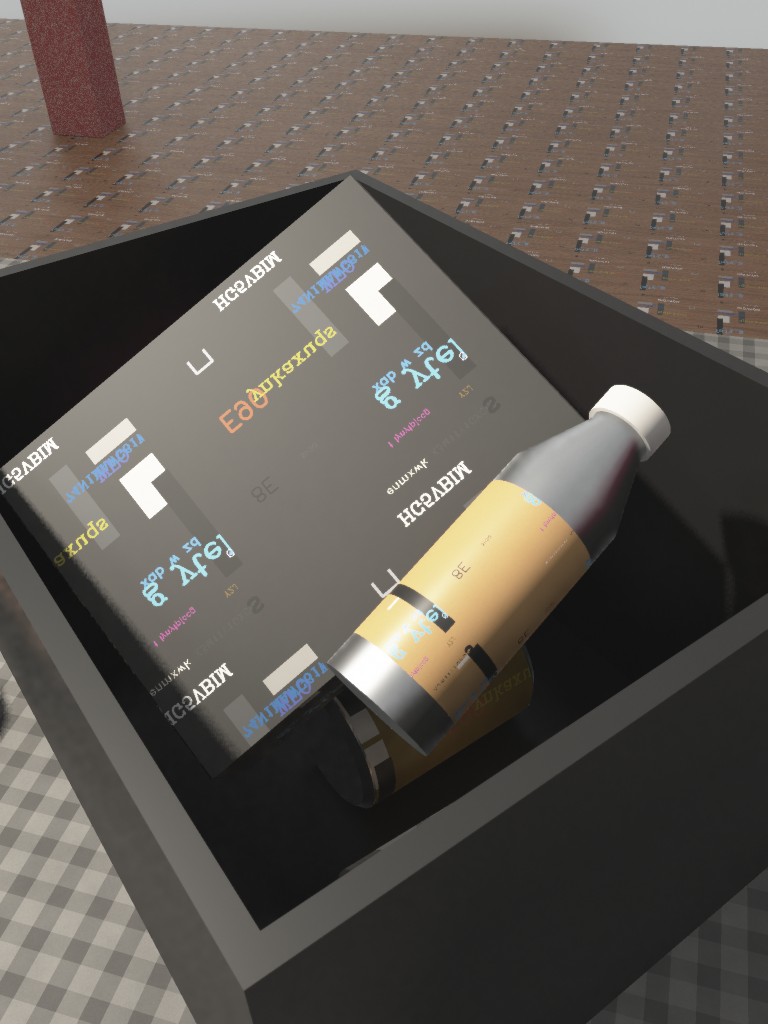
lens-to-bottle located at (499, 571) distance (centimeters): 33.4
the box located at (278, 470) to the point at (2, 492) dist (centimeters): 12.8
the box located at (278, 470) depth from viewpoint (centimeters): 41.0
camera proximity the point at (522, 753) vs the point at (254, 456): point at (254, 456)
